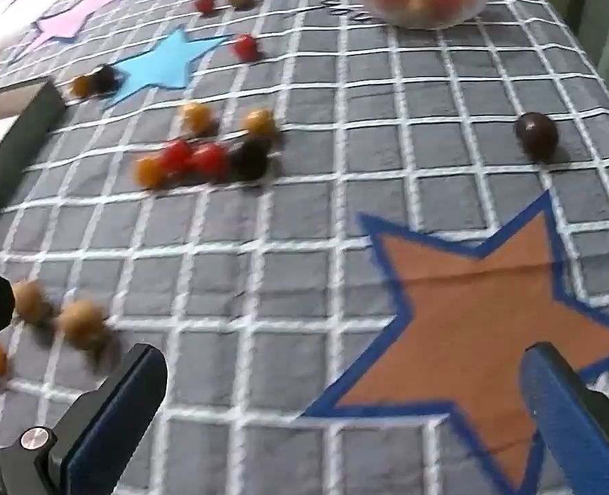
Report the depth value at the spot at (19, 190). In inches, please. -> 11.2
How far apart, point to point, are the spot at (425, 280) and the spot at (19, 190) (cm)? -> 31.2
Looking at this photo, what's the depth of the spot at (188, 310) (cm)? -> 20.4
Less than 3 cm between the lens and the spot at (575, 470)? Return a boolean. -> False
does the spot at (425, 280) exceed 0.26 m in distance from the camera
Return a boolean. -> False
